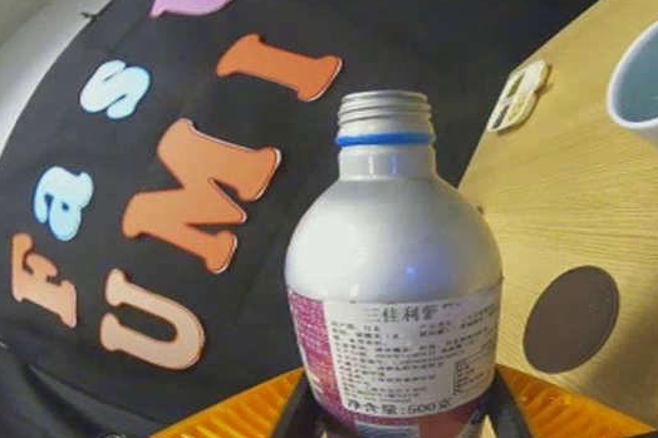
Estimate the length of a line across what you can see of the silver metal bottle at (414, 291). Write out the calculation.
Physical span ≈ 5.8 cm
Edges: (289, 291), (500, 291)
Span in the image = 500 - 289 = 211 px
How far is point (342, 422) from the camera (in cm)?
11.7
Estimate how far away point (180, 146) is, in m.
0.699
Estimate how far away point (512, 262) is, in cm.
37.2
